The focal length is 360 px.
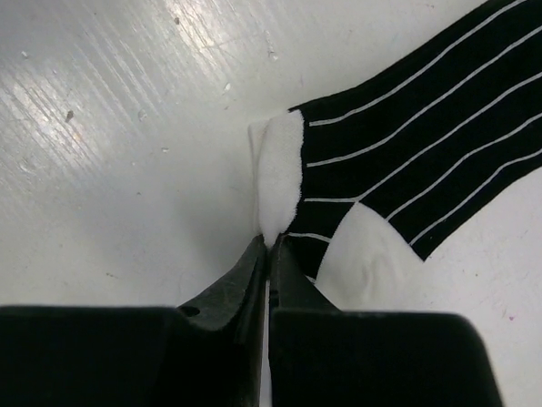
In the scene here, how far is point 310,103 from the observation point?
0.144 metres

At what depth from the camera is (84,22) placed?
0.124 meters

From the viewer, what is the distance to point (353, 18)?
0.467 feet

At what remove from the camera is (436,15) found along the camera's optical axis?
150 millimetres

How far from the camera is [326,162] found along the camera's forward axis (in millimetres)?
147

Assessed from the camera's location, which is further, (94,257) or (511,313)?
(511,313)

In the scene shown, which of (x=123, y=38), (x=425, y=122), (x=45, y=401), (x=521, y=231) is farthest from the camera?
(x=521, y=231)

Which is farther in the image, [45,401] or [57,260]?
[57,260]

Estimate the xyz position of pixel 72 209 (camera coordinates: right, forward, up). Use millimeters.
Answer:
(-74, 135, -2)

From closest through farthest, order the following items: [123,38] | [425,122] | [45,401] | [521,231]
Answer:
1. [45,401]
2. [123,38]
3. [425,122]
4. [521,231]

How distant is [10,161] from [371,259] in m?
0.148

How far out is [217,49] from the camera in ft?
0.441

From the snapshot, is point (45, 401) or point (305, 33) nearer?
point (45, 401)

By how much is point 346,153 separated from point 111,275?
107mm

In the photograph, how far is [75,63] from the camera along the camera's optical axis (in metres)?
0.126

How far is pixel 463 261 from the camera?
0.589 feet

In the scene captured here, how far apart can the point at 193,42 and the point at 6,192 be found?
86 mm

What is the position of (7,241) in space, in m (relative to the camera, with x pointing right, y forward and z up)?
(-0.096, 0.133, -0.014)

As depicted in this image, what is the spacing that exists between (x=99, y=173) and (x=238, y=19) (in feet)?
0.254

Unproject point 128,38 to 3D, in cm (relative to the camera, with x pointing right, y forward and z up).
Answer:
(-5.0, 12.7, 5.8)

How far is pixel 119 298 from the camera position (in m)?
0.146

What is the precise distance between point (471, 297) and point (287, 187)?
12.2cm

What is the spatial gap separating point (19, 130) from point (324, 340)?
0.450 feet
